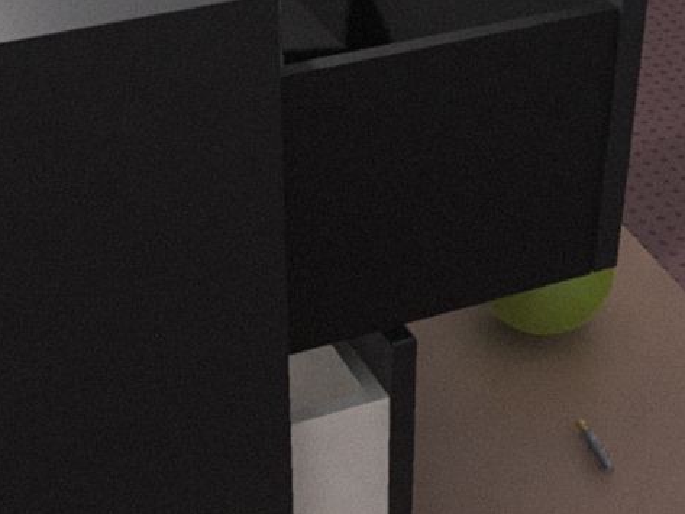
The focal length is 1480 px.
The plug at (595, 448) or the point at (177, 233): which one is farther away from the camera? Reply in plain English. -> The plug at (595, 448) is the more distant one.
Report the point-to-point distance between the plug at (595, 448) and the point at (83, 490). Reply in plain English. -> That's roughly 326 mm.
What's the distance from my viewpoint to the point at (267, 498)? Reply in plain English. -> Roughly 638 mm.
